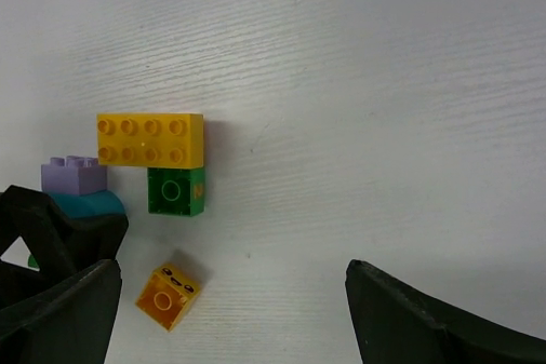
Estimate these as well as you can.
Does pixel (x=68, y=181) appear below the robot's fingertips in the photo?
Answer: no
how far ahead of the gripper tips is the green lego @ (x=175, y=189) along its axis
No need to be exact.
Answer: 0.11 metres
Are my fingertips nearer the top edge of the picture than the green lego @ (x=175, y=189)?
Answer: no
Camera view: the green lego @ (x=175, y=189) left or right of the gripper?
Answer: left
